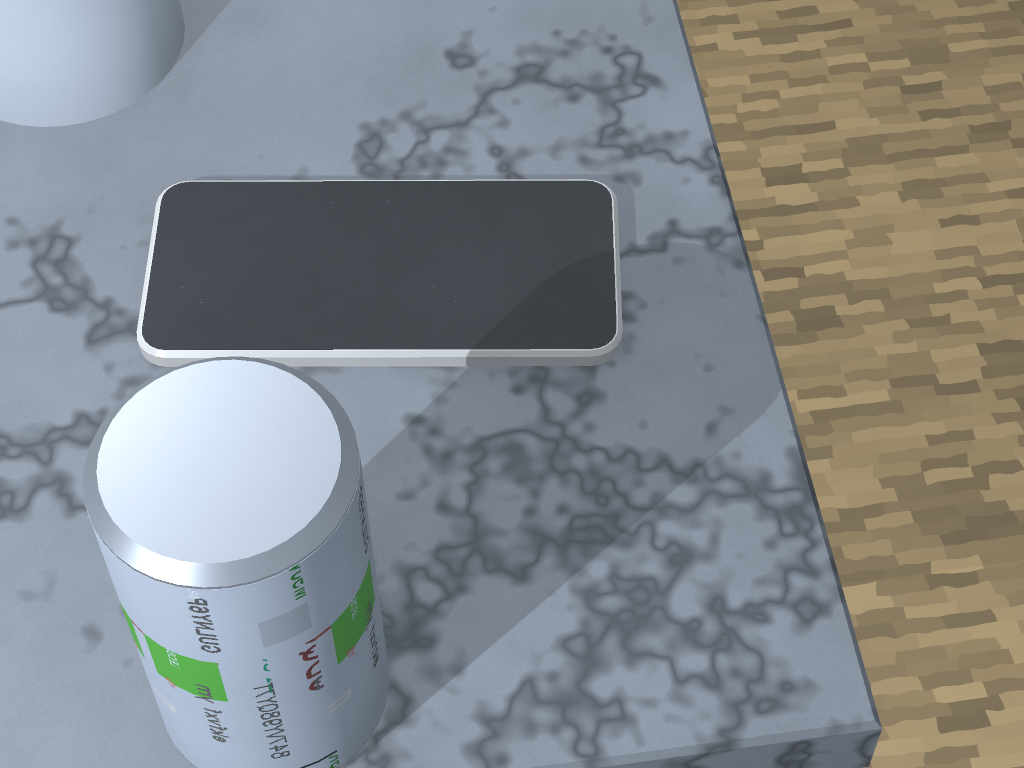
Depth estimate for point (800, 169), please.
[A] 182.2 centimetres
[B] 117.9 centimetres
[A] 182.2 centimetres
What's the distance from my viewpoint to the phone at (384, 273)?
[A] 28.8 centimetres
[B] 62.2 centimetres
[B] 62.2 centimetres
What distance separates point (278, 450) from the camera?
[A] 44.4 centimetres
[B] 26.3 centimetres
[A] 44.4 centimetres
depth from camera for the can at (244, 562)
[A] 4.3 centimetres
[B] 19.9 centimetres
[C] 9.3 centimetres
[D] 42.7 centimetres
[D] 42.7 centimetres
What depth does the camera see point (964, 685) at?
[A] 99.0 centimetres
[B] 149.6 centimetres
[C] 65.5 centimetres
[D] 43.4 centimetres
[B] 149.6 centimetres
is the camera less than 80 centimetres away from point (234, 517)
[A] Yes
[B] No
[A] Yes
Please tell me the depth of point (213, 649) as seen from the camera.
[A] 15.7 centimetres
[B] 9.3 centimetres
[C] 45.2 centimetres
[D] 26.6 centimetres
[C] 45.2 centimetres
